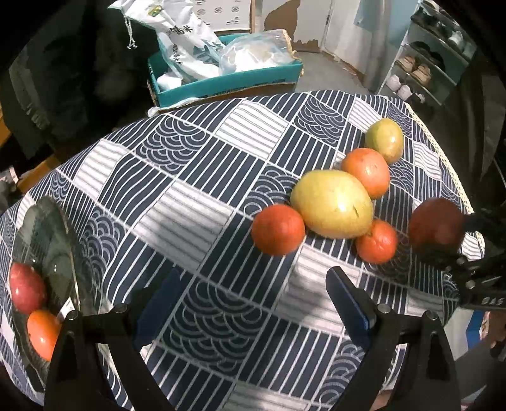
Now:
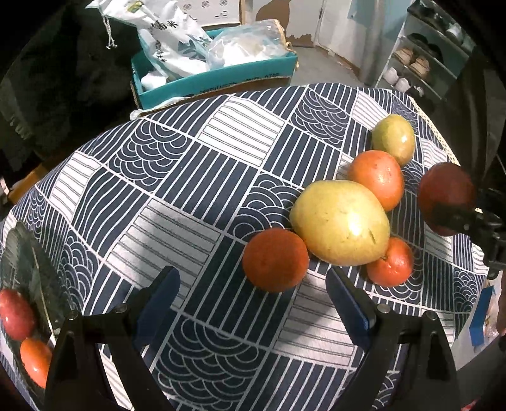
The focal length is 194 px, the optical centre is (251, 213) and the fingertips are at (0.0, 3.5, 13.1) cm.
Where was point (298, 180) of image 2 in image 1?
[298, 171]
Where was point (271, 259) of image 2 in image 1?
[274, 229]
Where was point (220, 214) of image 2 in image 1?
[233, 195]
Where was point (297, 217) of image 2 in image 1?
[296, 199]
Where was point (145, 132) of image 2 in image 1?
[168, 126]
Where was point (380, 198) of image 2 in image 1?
[367, 187]
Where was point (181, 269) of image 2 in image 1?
[199, 239]
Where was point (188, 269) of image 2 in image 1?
[205, 238]
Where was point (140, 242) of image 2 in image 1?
[164, 215]
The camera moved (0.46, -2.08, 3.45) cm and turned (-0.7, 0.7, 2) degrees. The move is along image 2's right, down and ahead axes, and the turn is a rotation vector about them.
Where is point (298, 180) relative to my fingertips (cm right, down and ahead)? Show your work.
Match in image 1: (298, 171)
Lens distortion: too large to triangulate
Estimated depth ~ 18.6 cm
Right of the camera = (x - centre x) * depth / focal length = (298 - 251) * 18.6 / 194 = 4.5 cm
Down from the camera = (y - centre y) * depth / focal length = (180 - 213) * 18.6 / 194 = -3.2 cm
Offset = (right, down, depth) - fingertips = (4.5, -3.2, 18.6) - (0.0, 3.5, 13.1) = (4.5, -6.7, 5.5) cm
Between the fingers? no
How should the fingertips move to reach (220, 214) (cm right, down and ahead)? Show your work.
Match in image 1: (233, 195)
Lens distortion: small
With the camera's turn undone = (233, 195) rotated by (0.7, -0.7, -2) degrees = (230, 193)
Disparity in y = 193 - 214 = -21 px
Pixels from centre = 193 - 213 = -20 px
Depth = (focal length * move down - pixels from centre * move ahead) / disparity = (194 * (-2.08) - (-20) * 3.45) / (-21) = (-403.52 - (-69)) / (-21) = -334.52 / (-21) = 15.9 cm
Right of the camera = (x - centre x) * depth / focal length = (220 - 251) * 15.9 / 194 = -2.5 cm
Down from the camera = (y - centre y) * depth / focal length = (214 - 213) * 15.9 / 194 = 0.1 cm
Offset = (right, down, depth) - fingertips = (-2.5, 0.1, 15.9) - (0.0, 3.5, 13.1) = (-2.5, -3.4, 2.8) cm
Between the fingers? no
